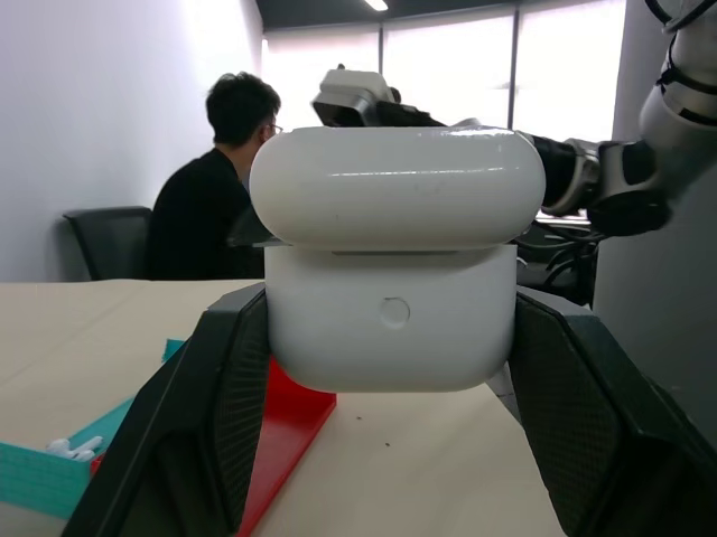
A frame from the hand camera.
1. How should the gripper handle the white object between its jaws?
It should hold the object firmly but gently, so that its smooth surface neither slips nor gets scratched.
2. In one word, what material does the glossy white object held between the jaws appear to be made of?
Plastic
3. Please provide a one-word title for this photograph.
Grasp
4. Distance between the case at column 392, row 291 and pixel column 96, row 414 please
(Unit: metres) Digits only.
0.325
